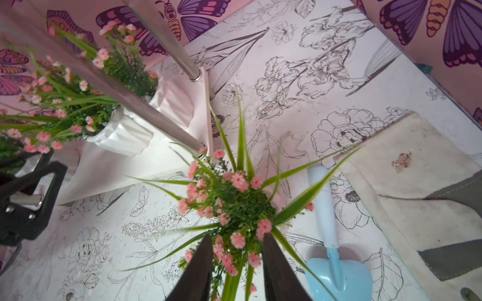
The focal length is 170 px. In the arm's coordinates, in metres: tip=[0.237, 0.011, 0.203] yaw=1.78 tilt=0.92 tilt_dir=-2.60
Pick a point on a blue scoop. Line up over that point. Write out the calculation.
Blue scoop: at (345, 276)
Where the gripper would land: (285, 231)
Error right in the image ~ 0.069 m
Error up in the image ~ -0.043 m
Image right, in the arm's axes = (cos(yaw), sin(yaw)) = (cos(1.78), sin(1.78)) = (-0.208, 0.978)
Image up, in the arm's axes = (-sin(yaw), cos(yaw)) = (-0.978, -0.208)
Move = error right * image right + error up * image up = 0.069 * (-0.208, 0.978) + (-0.043) * (-0.978, -0.208) = (0.028, 0.076) m
Goal = tip + move = (0.237, 0.011) + (0.028, 0.076) = (0.265, 0.087) m
Distance to move = sqrt(0.028**2 + 0.076**2) = 0.081 m
Lined up already (within 0.02 m)? 0.081 >= 0.02, so no
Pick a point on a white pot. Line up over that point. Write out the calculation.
White pot: at (124, 137)
Where the gripper would land: (285, 231)
Error right in the image ~ -0.247 m
Error up in the image ~ 0.137 m
Image right, in the arm's axes = (cos(yaw), sin(yaw)) = (cos(1.78), sin(1.78)) = (-0.208, 0.978)
Image up, in the arm's axes = (-sin(yaw), cos(yaw)) = (-0.978, -0.208)
Move = error right * image right + error up * image up = -0.247 * (-0.208, 0.978) + 0.137 * (-0.978, -0.208) = (-0.083, -0.270) m
Goal = tip + move = (0.237, 0.011) + (-0.083, -0.270) = (0.154, -0.259) m
Distance to move = sqrt((-0.083)**2 + (-0.270)**2) = 0.282 m
Lined up already (within 0.02 m)? 0.282 >= 0.02, so no
